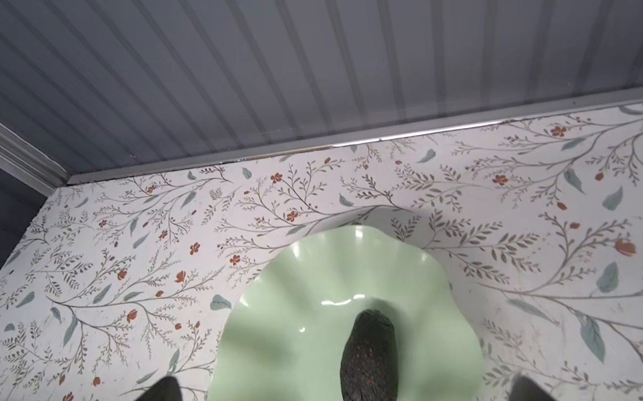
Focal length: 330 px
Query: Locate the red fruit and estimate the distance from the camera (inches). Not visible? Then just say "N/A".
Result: N/A
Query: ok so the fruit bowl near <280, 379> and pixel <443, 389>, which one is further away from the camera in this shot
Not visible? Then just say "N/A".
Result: fruit bowl near <280, 379>
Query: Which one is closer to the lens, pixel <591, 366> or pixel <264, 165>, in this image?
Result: pixel <591, 366>
